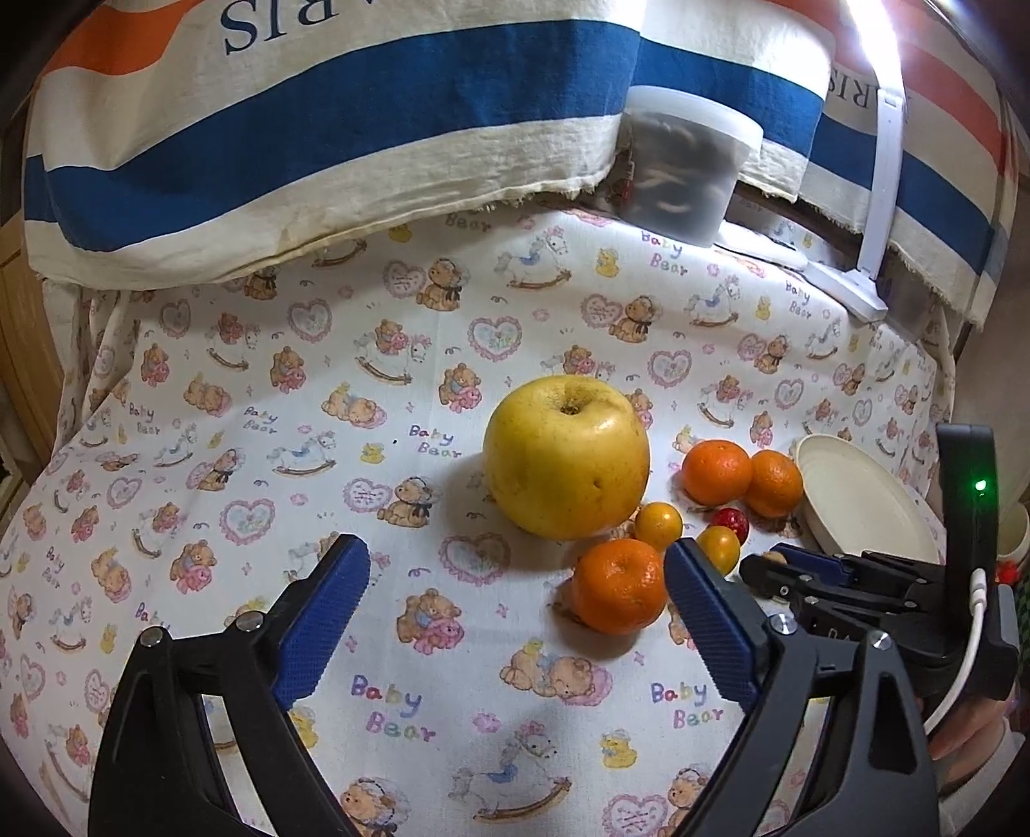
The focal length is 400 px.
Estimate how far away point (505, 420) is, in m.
0.182
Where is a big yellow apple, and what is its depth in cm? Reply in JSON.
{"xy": [566, 454], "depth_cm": 16.8}
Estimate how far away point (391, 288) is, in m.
0.240
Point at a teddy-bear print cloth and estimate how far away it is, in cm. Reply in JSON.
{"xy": [241, 422], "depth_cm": 23.9}
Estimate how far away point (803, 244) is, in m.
0.317
